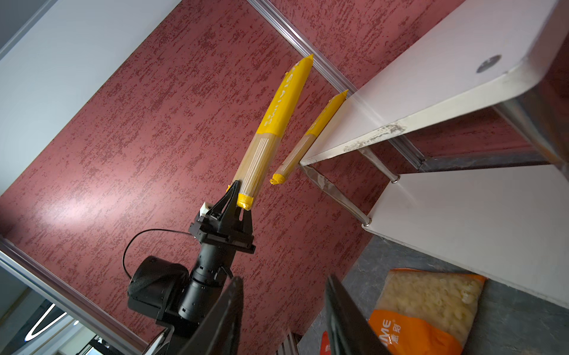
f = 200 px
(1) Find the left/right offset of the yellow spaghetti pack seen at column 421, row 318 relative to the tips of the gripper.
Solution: right 9.3in
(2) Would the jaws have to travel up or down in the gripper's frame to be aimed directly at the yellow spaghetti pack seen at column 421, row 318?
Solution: down
